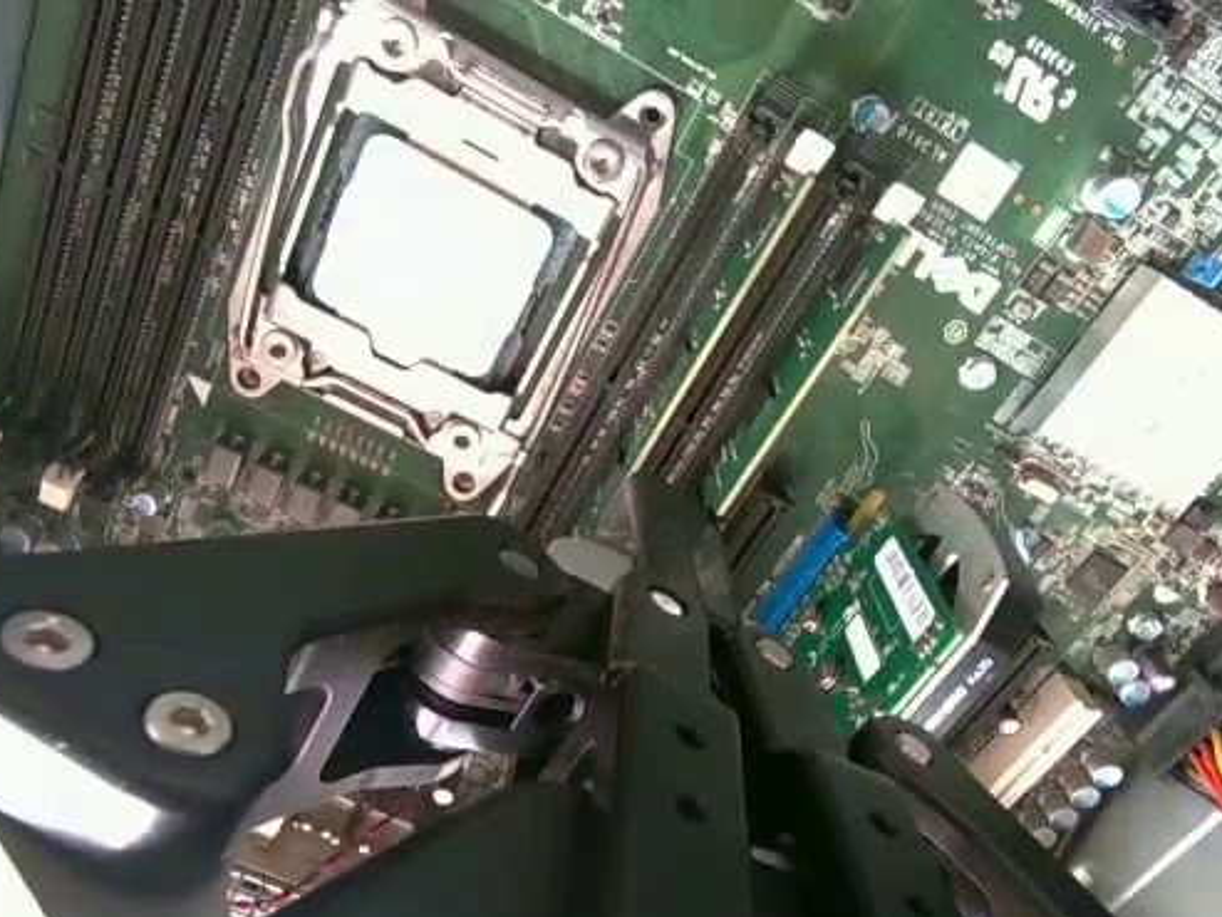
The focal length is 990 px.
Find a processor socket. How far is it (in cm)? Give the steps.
Location: (452, 221)
Edge pixels: (381, 427), (501, 62)
Size in the image = √((501 − 381)² + (427 − 62)²) = 384 px
True size ≈ 8.4 cm
Distance = focal length × true size / size in the image = 990 × 8.4 / 384 = 21.7 cm
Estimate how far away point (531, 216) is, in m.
0.208
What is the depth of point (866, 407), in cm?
23.5
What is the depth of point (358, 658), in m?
0.099
